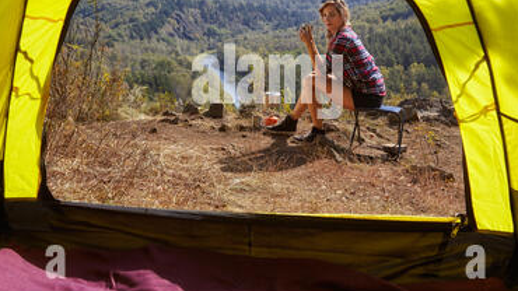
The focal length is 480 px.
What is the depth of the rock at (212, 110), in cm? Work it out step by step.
Opposite edges: (203, 112), (224, 112)
True span ≈ 24.1 cm
Span in the image = 224 − 203 = 21 px
Depth = focal length × true span / span in the image = 480 × 24.1 / 21 = 550.9 cm
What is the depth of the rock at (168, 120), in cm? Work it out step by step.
Opposite edges: (159, 119), (179, 122)
True span ≈ 22.0 cm
Span in the image = √((179 − 159)² + (122 − 119)²) = 20 px
Depth = focal length × true span / span in the image = 480 × 22.0 / 20 = 528.0 cm
